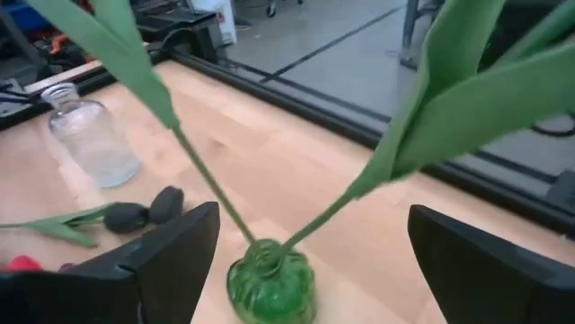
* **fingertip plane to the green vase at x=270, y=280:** 63 millimeters
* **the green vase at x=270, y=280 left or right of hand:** Left
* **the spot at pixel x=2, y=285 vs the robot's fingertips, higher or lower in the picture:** Lower
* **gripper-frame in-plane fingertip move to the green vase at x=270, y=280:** 23 millimeters left; 90 millimeters down
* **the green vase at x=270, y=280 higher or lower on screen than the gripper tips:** Lower
